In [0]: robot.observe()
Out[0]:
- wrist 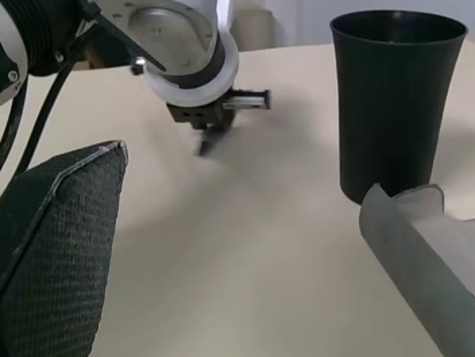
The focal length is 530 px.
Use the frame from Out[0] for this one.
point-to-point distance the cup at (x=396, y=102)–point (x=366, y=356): 141 mm
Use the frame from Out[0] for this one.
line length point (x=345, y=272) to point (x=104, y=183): 226 mm
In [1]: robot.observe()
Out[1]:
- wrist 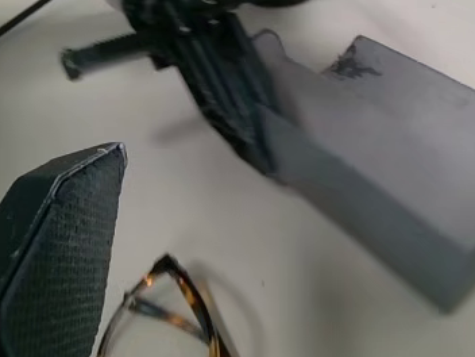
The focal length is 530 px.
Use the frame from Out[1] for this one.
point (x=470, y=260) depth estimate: 187 mm
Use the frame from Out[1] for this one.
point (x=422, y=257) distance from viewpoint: 192 mm
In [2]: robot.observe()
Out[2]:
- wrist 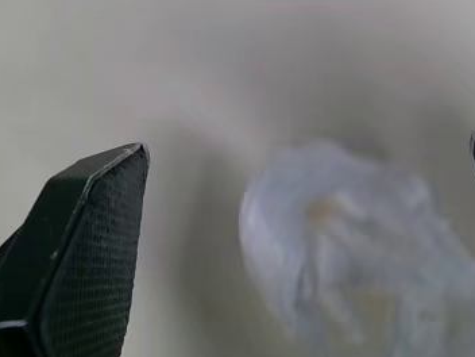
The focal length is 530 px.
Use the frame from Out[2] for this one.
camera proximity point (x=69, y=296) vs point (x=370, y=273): Point (x=69, y=296)
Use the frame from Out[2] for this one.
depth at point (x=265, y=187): 126 mm
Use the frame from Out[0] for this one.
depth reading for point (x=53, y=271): 70 mm
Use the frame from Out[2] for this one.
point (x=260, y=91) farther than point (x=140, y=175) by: 42 mm
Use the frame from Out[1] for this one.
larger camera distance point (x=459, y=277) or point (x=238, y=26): Point (x=238, y=26)
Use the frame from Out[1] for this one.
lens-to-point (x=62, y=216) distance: 74 mm
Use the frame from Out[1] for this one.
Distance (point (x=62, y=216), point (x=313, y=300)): 141 mm
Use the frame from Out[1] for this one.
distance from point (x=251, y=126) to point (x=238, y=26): 45 mm
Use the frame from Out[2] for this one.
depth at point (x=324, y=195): 124 mm
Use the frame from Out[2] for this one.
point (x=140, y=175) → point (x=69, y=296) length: 35 mm
